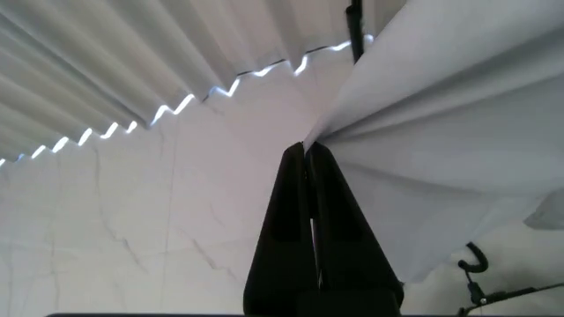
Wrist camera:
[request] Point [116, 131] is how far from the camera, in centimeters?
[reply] Around 174.0 centimeters.
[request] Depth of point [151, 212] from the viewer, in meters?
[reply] Around 1.398 meters.
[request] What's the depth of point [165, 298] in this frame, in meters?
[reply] Around 1.162 meters.
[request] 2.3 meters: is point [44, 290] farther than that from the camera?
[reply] No.
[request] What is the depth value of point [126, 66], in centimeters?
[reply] Around 134.3 centimeters.
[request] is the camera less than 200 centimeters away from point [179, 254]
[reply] Yes.
